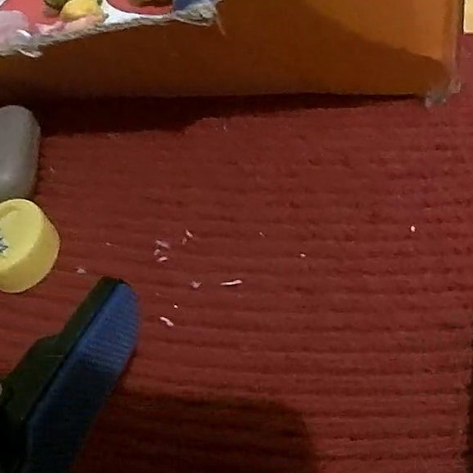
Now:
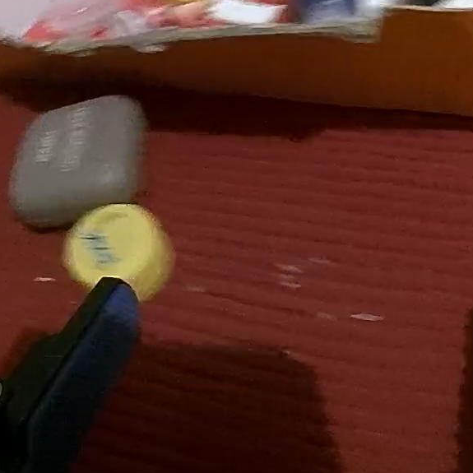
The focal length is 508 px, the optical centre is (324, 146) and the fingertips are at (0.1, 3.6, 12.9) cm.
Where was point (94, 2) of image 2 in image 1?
out of view
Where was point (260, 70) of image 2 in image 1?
[135, 65]
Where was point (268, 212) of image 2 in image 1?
[149, 197]
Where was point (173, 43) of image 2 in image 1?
[50, 46]
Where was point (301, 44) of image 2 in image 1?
[163, 34]
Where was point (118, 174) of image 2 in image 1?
[14, 173]
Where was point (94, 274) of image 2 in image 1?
out of view
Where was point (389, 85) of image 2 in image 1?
[255, 71]
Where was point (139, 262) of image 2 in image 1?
[27, 248]
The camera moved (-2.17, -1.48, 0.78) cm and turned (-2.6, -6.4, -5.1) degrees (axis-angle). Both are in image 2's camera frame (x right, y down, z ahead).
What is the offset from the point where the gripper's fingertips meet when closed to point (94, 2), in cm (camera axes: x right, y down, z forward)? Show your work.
Same point in image 1: out of view, so can't triangulate
Depth ≈ 23.6 cm
Right of the camera ≈ -11.9 cm
Down from the camera ≈ -7.5 cm
From the fingertips = (right, down, depth) − fingertips = (-11.9, -7.5, 23.6) − (0.1, 3.6, 12.9) = (-12.0, -11.1, 10.7) cm
Between the fingers? no
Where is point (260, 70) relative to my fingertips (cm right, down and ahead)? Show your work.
Same point in image 1: (135, 65)
Lens distortion: too large to triangulate
Depth ≈ 15.9 cm
Right of the camera = (x − centre x) × depth / focal length = (260 − 324) × 15.9 / 508 = -2.0 cm
Down from the camera = (y − centre y) × depth / focal length = (70 − 146) × 15.9 / 508 = -2.4 cm
From the fingertips = (right, down, depth) − fingertips = (-2.0, -2.4, 15.9) − (0.1, 3.6, 12.9) = (-2.1, -6.0, 3.0) cm
Between the fingers? no
